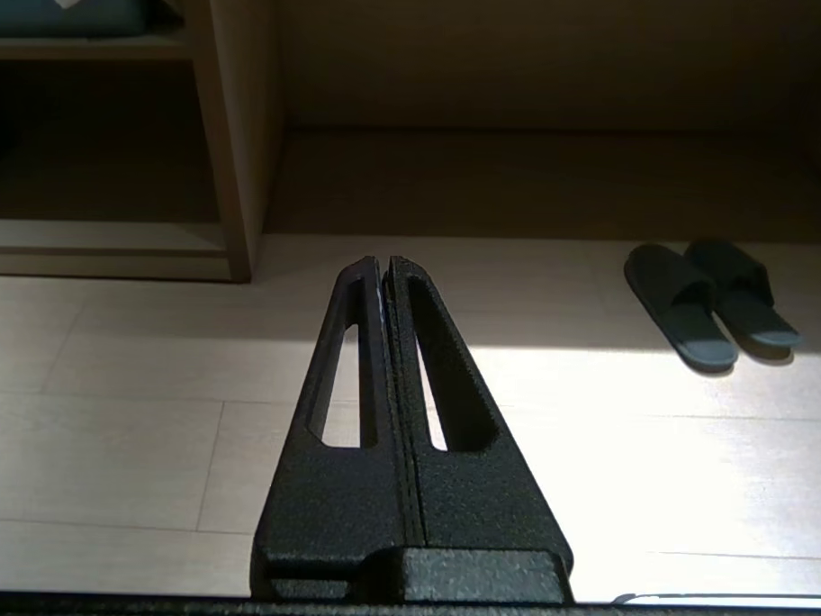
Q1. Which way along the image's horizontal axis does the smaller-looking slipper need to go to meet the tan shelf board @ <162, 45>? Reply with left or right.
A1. left

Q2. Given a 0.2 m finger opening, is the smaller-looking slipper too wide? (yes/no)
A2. no

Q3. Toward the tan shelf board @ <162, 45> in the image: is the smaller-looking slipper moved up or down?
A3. up

